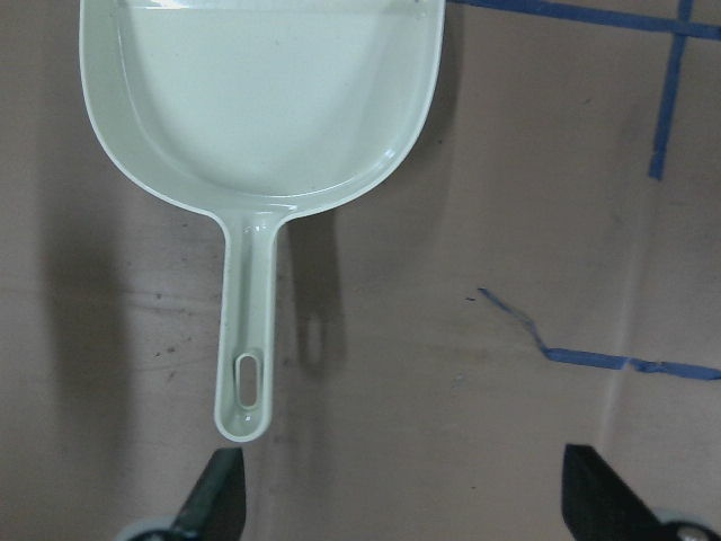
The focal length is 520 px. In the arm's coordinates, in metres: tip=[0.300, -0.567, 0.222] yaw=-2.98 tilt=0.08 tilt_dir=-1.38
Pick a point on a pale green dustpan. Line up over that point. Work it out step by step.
Pale green dustpan: at (256, 113)
Spot straight below the gripper: (381, 339)
Error right in the image ≈ -0.084 m
Error up in the image ≈ 0.163 m
Image right, in the arm's axes = (cos(yaw), sin(yaw)) = (cos(-2.98), sin(-2.98)) = (-0.987, -0.161)
Image up, in the arm's axes = (-sin(yaw), cos(yaw)) = (0.161, -0.987)
Move = error right × image right + error up × image up = -0.084 × (-0.987, -0.161) + 0.163 × (0.161, -0.987) = (0.109, -0.147) m
Goal = tip + move = (0.300, -0.567) + (0.109, -0.147) = (0.409, -0.714) m
Length of the move = √(0.109² + (-0.147)²) = 0.183 m
Lined up before moving (within 0.02 m)? 0.183 ≥ 0.02, so no
